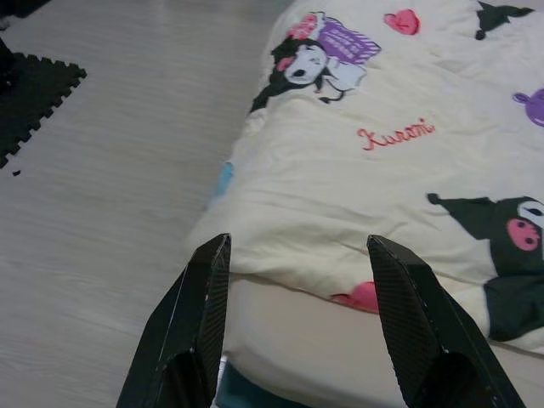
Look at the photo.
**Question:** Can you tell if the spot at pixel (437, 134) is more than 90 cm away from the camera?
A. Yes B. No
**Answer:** B. No

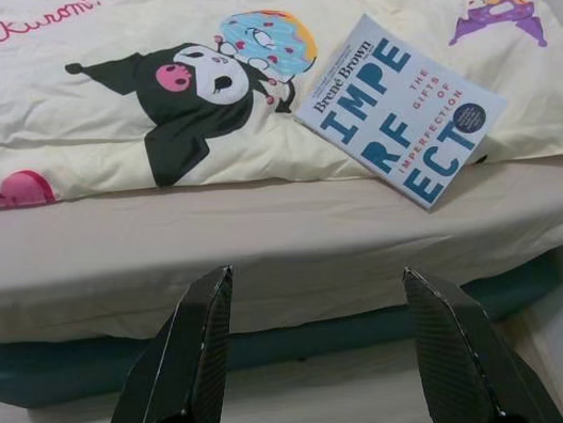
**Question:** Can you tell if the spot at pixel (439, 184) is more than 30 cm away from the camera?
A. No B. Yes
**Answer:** B. Yes

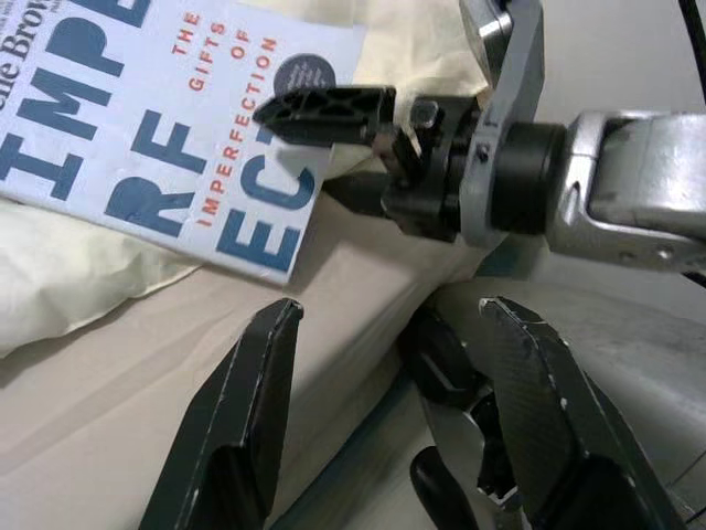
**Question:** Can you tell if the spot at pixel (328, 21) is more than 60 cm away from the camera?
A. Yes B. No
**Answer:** B. No

